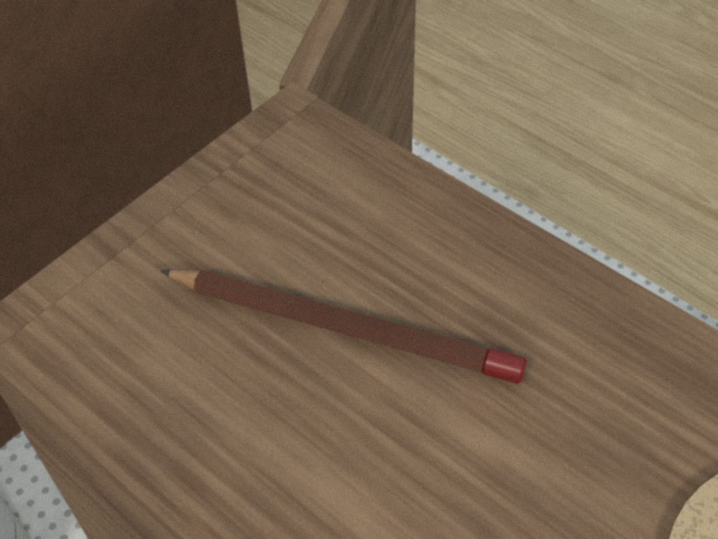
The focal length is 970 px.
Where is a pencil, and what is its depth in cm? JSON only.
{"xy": [355, 324], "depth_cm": 36.6}
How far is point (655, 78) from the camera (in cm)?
189.7
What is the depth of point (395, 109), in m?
0.686
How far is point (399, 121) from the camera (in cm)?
71.2
